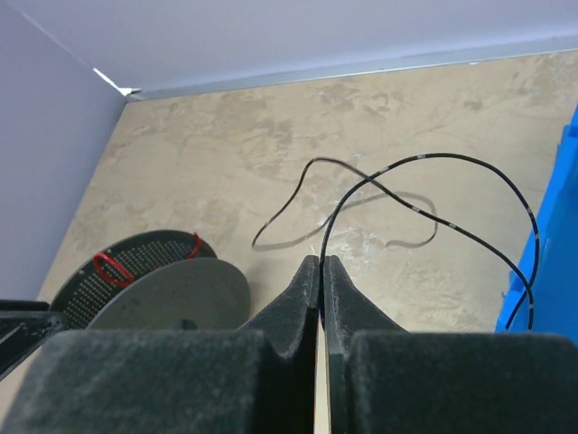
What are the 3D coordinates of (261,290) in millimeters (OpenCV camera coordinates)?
(-34, 95, 512)

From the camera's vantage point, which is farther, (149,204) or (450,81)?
(149,204)

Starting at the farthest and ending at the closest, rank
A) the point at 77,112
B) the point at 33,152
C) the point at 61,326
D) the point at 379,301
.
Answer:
the point at 77,112
the point at 33,152
the point at 379,301
the point at 61,326

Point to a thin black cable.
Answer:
(442, 158)

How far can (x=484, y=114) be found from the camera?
0.458 meters

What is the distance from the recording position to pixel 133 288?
35.3 cm

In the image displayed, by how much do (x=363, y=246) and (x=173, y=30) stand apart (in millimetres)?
488

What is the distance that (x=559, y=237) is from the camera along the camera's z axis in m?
0.362

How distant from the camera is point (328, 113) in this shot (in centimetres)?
58.0

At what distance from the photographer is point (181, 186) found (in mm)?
669

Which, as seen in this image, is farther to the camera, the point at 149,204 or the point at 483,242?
the point at 149,204

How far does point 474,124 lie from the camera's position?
459 millimetres

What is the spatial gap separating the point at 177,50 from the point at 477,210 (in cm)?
58.2

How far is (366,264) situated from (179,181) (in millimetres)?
371

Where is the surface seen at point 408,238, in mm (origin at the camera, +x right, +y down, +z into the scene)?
(139, 25, 443)

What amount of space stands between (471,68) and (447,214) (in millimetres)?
209

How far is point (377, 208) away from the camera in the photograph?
479 millimetres

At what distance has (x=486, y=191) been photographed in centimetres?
42.1
